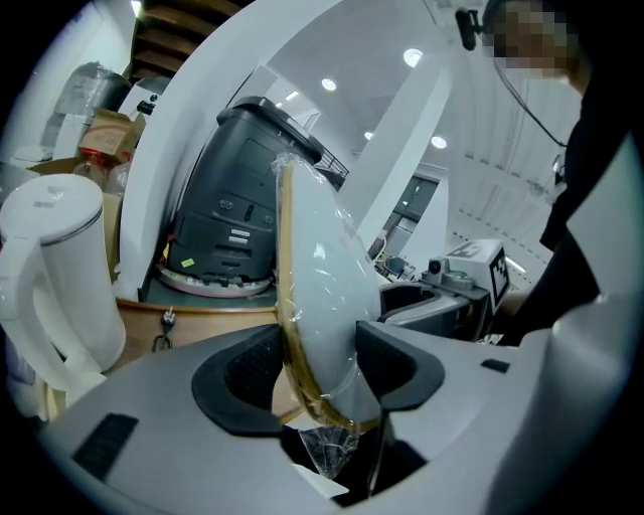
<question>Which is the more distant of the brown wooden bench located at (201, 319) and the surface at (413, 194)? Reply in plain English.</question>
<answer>The surface at (413, 194) is the farther one.</answer>
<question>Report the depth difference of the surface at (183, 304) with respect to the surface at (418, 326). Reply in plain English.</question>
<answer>Roughly 0.48 m farther from the camera.</answer>
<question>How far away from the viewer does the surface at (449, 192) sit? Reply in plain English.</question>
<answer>Estimated at 2.34 m.</answer>
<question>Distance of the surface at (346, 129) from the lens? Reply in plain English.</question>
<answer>Looks like 5.06 m.</answer>
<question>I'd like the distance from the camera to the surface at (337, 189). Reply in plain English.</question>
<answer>Around 1.04 m.</answer>
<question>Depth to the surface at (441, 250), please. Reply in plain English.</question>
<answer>Maybe 4.52 m.</answer>
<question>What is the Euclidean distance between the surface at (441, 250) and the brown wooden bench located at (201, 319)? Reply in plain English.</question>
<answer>Roughly 6.22 m.</answer>
